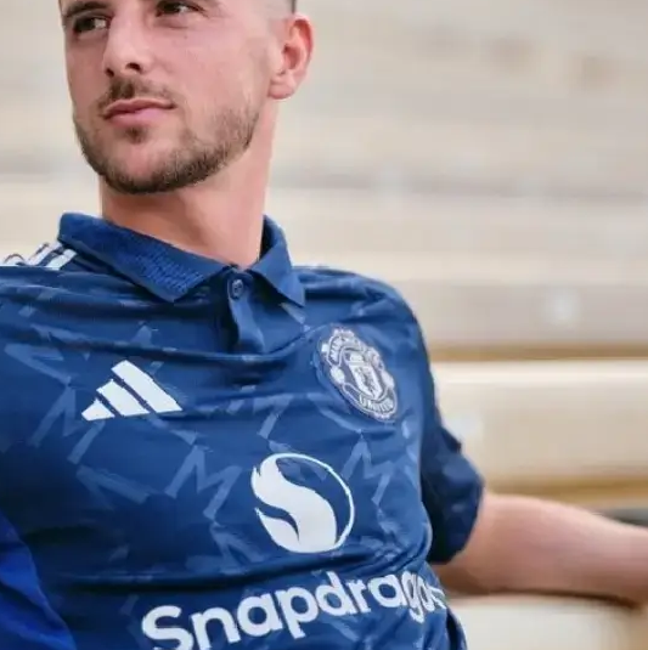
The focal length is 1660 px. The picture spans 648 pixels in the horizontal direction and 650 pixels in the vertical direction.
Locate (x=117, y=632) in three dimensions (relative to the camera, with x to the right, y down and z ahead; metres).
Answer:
(-0.12, 0.18, 0.96)

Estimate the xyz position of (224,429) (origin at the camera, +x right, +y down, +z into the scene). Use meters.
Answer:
(-0.06, 0.06, 1.01)

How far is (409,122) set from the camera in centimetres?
393

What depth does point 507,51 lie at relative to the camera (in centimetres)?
543

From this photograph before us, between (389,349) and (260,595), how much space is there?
0.91 feet

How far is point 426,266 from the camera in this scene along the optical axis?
245cm

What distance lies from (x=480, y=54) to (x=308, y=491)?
4472 millimetres

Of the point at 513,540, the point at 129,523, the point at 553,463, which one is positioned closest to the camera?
the point at 129,523

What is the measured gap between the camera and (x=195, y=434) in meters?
1.00

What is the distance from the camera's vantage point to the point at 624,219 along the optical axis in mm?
3211

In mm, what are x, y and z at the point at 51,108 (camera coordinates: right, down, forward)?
(-589, -468, 3556)

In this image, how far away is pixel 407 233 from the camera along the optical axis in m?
2.78

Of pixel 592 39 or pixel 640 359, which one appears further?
pixel 592 39

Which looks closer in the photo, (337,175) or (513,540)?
(513,540)

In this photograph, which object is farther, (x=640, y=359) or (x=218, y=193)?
(x=640, y=359)

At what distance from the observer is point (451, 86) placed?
4.44 m

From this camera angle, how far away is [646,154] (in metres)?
3.95

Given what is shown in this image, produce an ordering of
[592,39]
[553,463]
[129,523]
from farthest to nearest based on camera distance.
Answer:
[592,39], [553,463], [129,523]

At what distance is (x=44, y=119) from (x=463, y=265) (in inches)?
48.2

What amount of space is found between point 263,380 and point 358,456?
8 cm

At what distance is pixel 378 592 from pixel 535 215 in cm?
211

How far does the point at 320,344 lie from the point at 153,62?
22cm

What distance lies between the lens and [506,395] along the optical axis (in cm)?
199
